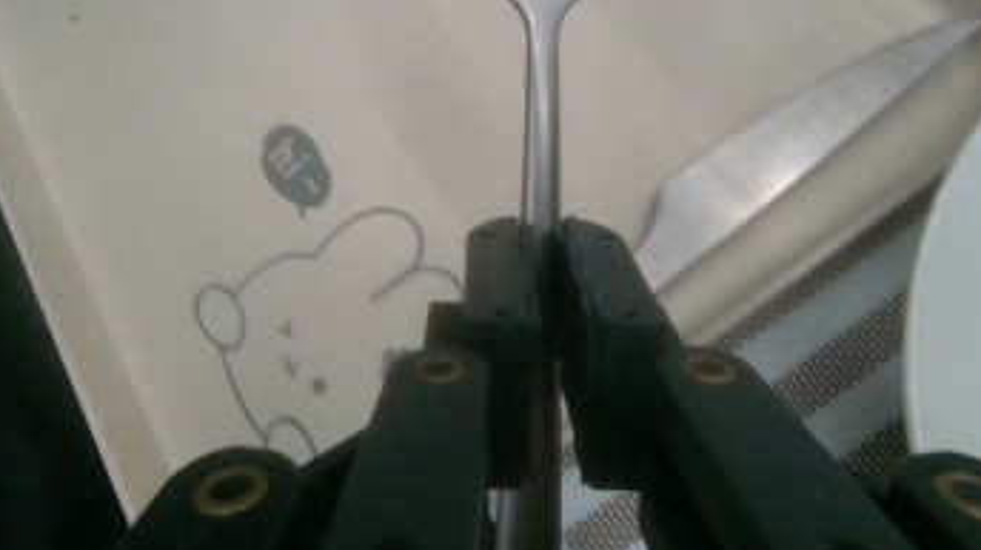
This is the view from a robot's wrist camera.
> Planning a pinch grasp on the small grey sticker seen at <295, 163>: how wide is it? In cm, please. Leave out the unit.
2
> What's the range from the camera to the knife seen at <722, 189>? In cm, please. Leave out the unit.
17
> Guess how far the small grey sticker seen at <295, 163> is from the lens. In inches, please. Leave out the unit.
8
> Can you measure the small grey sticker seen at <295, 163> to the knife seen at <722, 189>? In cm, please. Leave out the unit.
13
